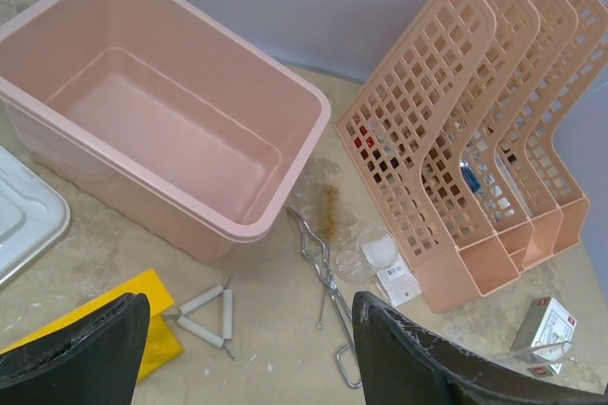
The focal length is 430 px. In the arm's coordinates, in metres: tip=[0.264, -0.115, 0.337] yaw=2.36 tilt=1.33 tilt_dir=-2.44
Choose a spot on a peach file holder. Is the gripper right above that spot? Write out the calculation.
Peach file holder: at (444, 112)
Spot straight below the gripper: (147, 400)
Gap right in the picture ≈ 0.274 m
Gap up in the picture ≈ 0.306 m
Picture right, in the arm's axes = (cos(yaw), sin(yaw)) = (cos(2.36), sin(2.36)) = (-0.710, 0.704)
Picture up, in the arm's axes = (-sin(yaw), cos(yaw)) = (-0.704, -0.710)
Move = gap right * picture right + gap up * picture up = 0.274 * (-0.710, 0.704) + 0.306 * (-0.704, -0.710) = (-0.410, -0.024) m
Goal = tip + move = (0.264, -0.115) + (-0.410, -0.024) = (-0.146, -0.139) m
Distance to move = sqrt((-0.410)^2 + (-0.024)^2) = 0.411 m
Lined up (within 0.02 m)? 0.411 >= 0.02, so no
